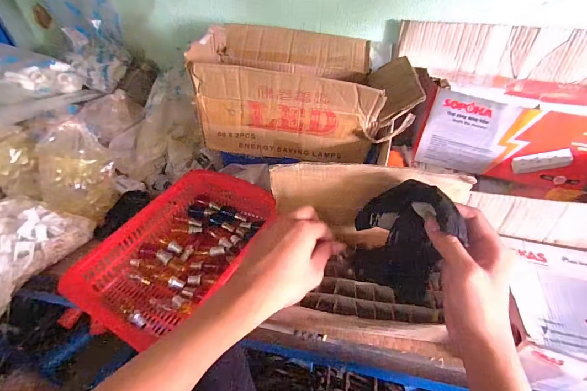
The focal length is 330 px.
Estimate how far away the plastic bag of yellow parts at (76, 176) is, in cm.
57.5
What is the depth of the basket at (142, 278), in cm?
51.8
